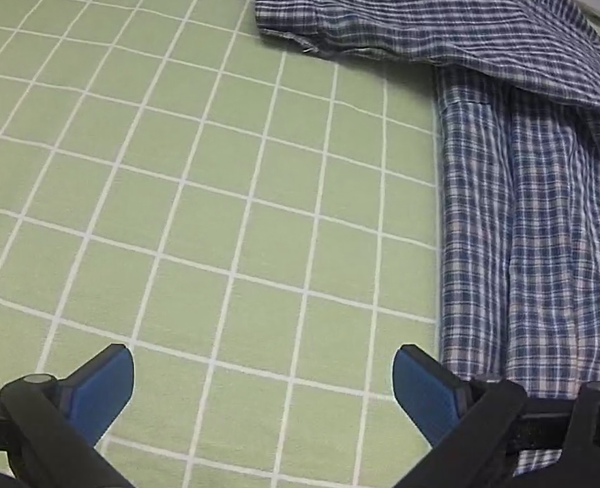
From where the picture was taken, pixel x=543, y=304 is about 0.269 m away.
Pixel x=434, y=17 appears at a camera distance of 0.369 m.
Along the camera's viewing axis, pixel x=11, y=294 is 0.215 m out.
